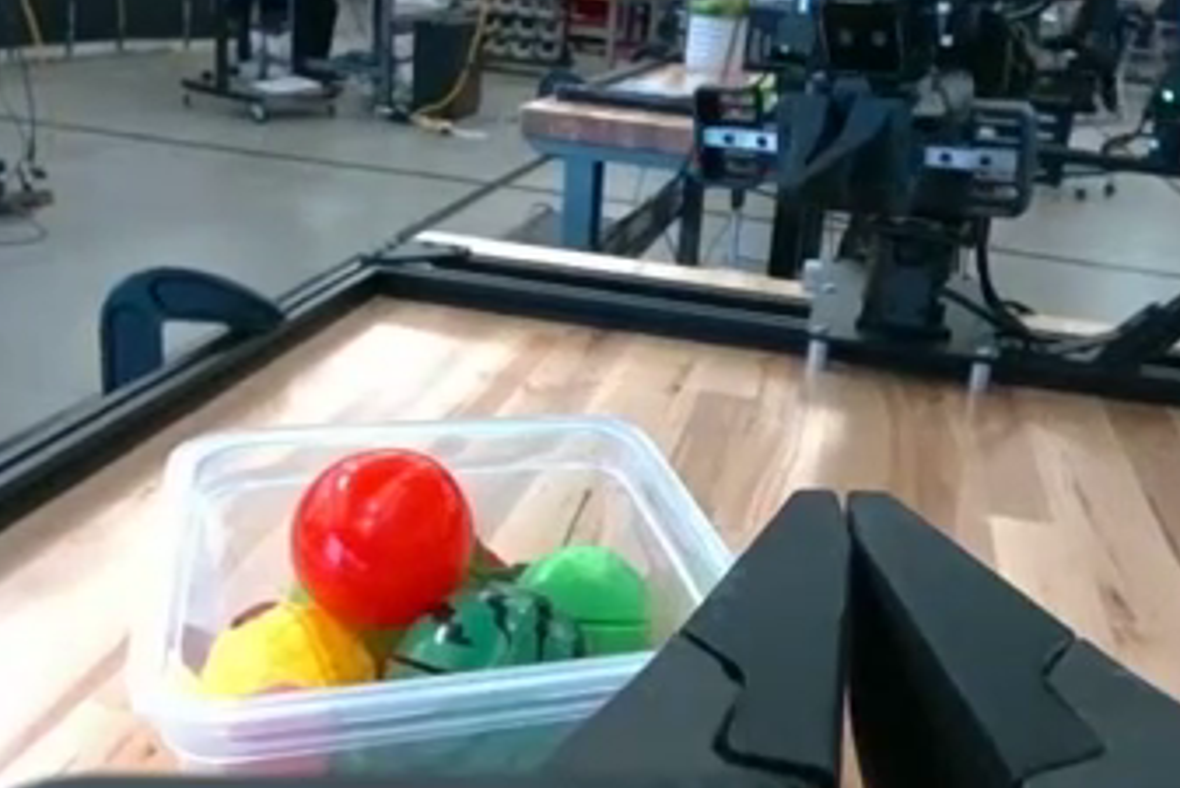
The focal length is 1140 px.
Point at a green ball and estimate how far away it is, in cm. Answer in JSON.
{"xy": [495, 625], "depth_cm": 32.0}
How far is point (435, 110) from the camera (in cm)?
510.0
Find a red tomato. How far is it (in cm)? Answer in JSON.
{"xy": [379, 530], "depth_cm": 33.0}
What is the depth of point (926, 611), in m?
0.079
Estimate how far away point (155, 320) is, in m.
0.619
